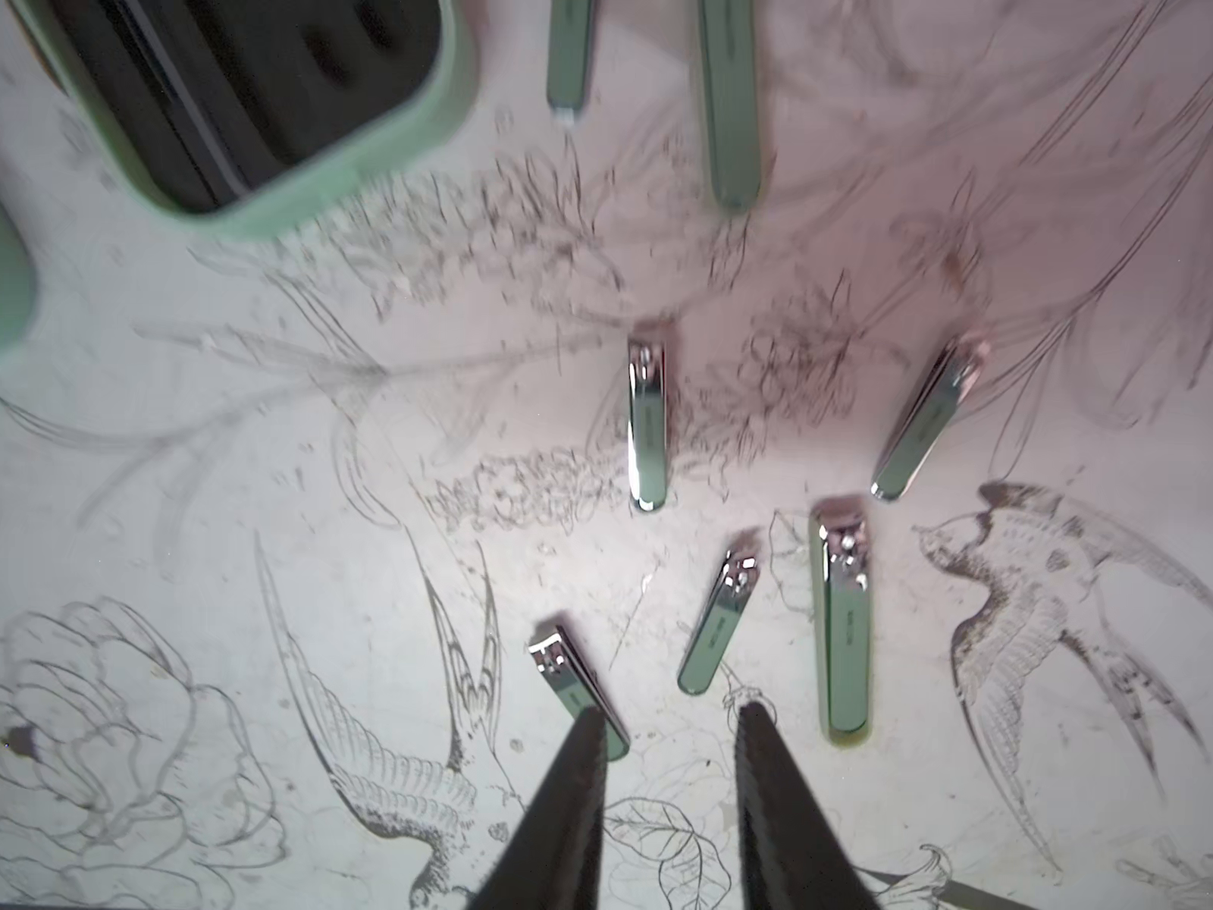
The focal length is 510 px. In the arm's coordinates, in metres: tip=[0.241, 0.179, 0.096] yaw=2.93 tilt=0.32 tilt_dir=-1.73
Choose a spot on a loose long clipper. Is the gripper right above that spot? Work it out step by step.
Loose long clipper: at (849, 631)
Where the gripper would land: (680, 557)
Gap right in the image ≈ 0.059 m
Gap up in the image ≈ -0.020 m
Image right, in the arm's axes = (cos(yaw), sin(yaw)) = (cos(2.93), sin(2.93)) = (-0.978, 0.210)
Image up, in the arm's axes = (-sin(yaw), cos(yaw)) = (-0.210, -0.978)
Move = gap right * image right + gap up * image up = 0.059 * (-0.978, 0.210) + (-0.020) * (-0.210, -0.978) = (-0.054, 0.032) m
New position = tip + move = (0.241, 0.179) + (-0.054, 0.032) = (0.187, 0.211) m
Length of the move = sqrt((-0.054)^2 + 0.032^2) = 0.063 m
Lined up (within 0.02 m)? 0.063 >= 0.02, so no
